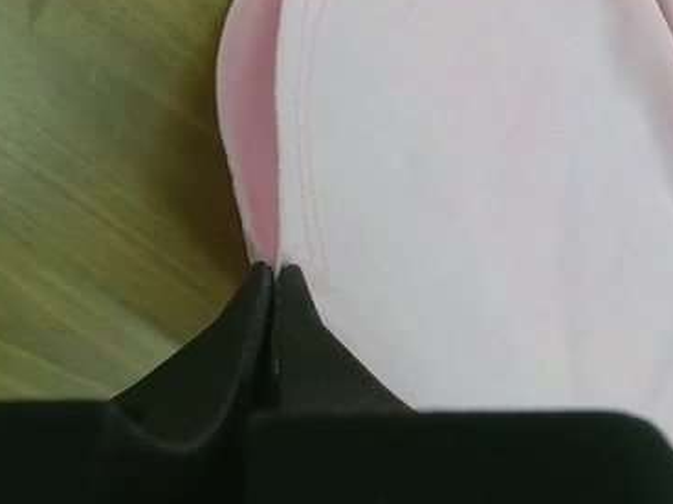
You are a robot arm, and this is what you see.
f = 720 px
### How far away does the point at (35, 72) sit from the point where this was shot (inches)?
approx. 8.1in

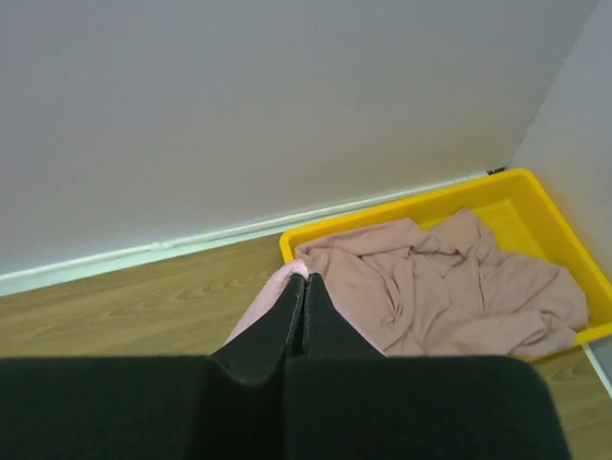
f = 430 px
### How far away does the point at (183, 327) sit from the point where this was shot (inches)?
approx. 22.5in

